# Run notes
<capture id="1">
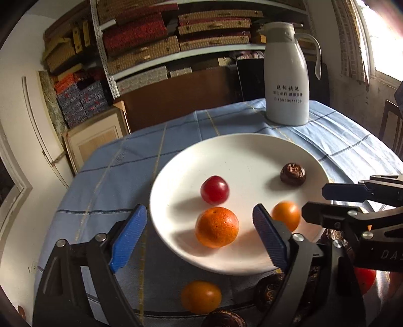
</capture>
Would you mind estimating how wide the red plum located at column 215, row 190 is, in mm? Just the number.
37

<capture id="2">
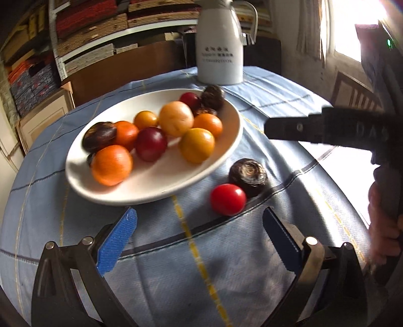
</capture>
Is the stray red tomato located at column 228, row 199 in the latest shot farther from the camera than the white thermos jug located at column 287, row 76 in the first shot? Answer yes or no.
No

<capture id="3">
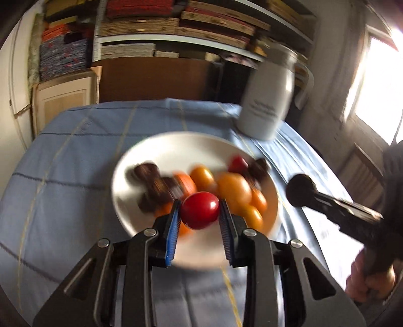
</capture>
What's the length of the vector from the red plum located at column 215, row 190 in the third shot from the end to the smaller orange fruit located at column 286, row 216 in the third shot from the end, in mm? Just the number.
91

